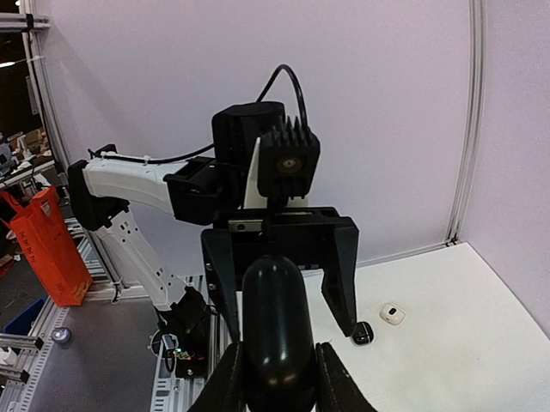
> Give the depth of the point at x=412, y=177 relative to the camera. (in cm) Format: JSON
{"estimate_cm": 71.1}
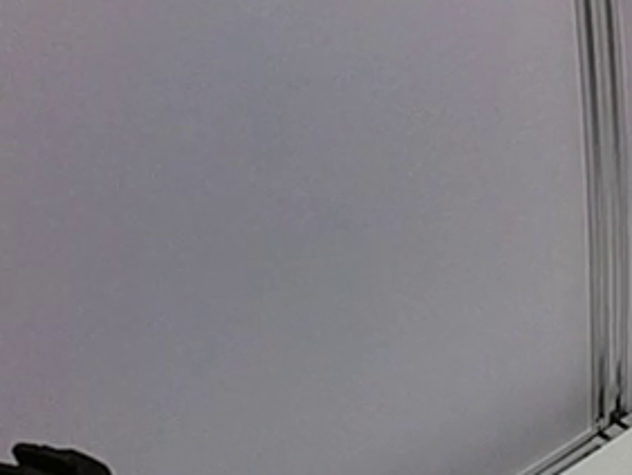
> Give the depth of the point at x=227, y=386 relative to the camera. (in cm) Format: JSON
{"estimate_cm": 60.3}
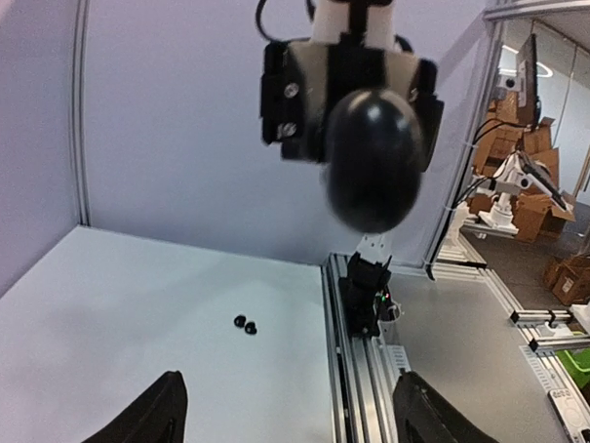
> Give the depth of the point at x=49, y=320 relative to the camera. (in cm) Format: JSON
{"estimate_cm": 50.5}
